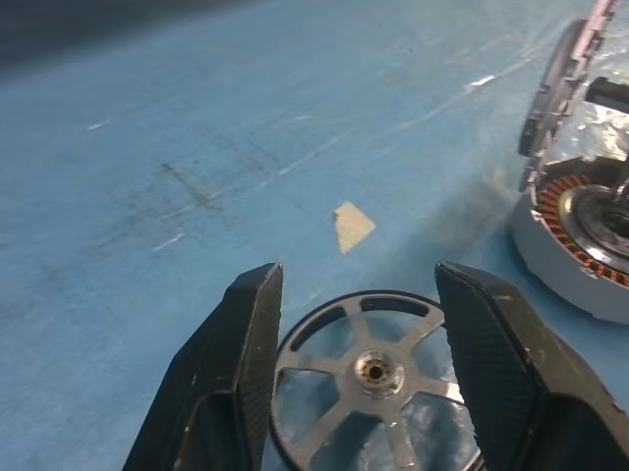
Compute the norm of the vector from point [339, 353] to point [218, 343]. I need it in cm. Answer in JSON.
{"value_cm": 10.8}

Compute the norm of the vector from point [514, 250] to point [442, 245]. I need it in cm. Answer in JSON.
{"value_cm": 4.2}

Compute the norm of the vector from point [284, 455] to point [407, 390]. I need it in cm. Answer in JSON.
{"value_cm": 5.1}

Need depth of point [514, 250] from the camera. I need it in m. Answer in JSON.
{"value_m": 0.220}

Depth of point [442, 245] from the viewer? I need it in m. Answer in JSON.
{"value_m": 0.217}

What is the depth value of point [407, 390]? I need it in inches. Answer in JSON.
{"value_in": 5.7}

